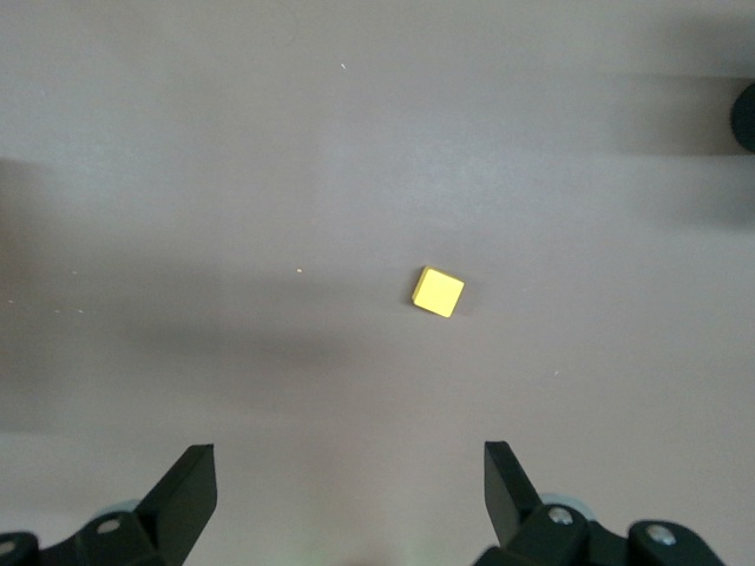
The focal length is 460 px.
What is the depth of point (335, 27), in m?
0.582
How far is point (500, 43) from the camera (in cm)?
58.4
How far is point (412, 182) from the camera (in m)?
0.611
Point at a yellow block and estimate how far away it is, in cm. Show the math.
Pixel: (439, 289)
Opposite edges: (418, 284), (457, 301)
Span in the image = sqrt((457 - 418)^2 + (301 - 284)^2) = 43 px
Physical span: about 5.5 cm
Depth = focal length * physical span / span in the image = 460 * 5.5 / 43 = 58.8 cm
